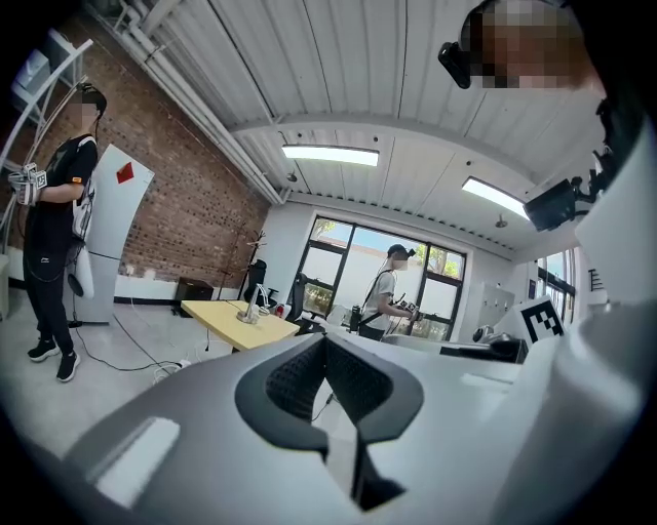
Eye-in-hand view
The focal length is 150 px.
Estimate how far from the lens the spot at pixel (218, 235) is. Use metres. Answer in JSON.
Answer:
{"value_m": 2.48}
Estimate how far from the lens the spot at pixel (244, 184) is. Use metres. Answer in JSON.
Answer:
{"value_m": 2.72}
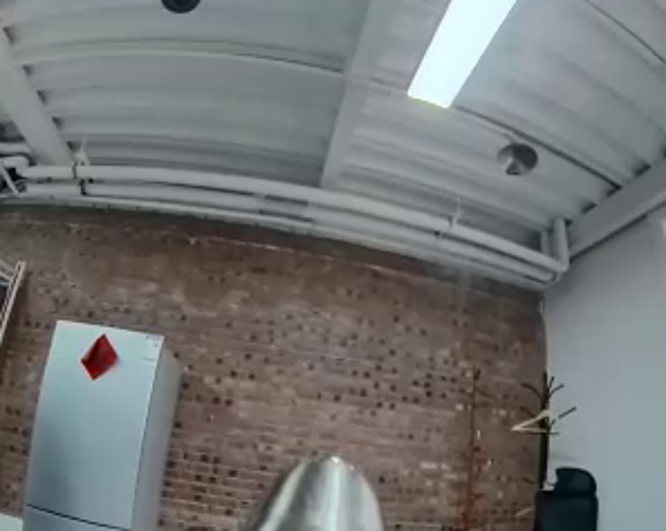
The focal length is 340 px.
Estimate how far from the lens the spot at pixel (489, 518) is. Use metres. Answer in JSON.
Answer:
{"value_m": 1.79}
Estimate how far from the lens the spot at pixel (402, 84) is. Use metres. Answer in JSON.
Answer:
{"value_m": 1.82}
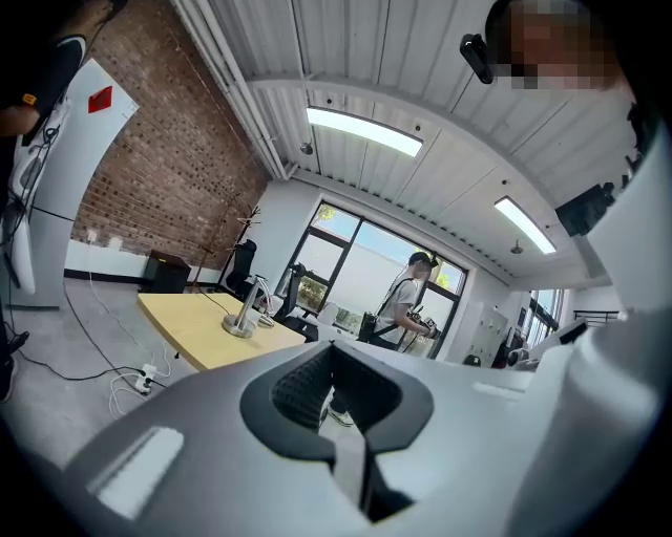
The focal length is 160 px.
Estimate how far from the lens the spot at pixel (434, 183) is. Use metres. Answer in JSON.
Answer:
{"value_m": 1.88}
Estimate how far from the lens the spot at pixel (373, 154) is. Use metres. Answer in JSON.
Answer:
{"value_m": 1.97}
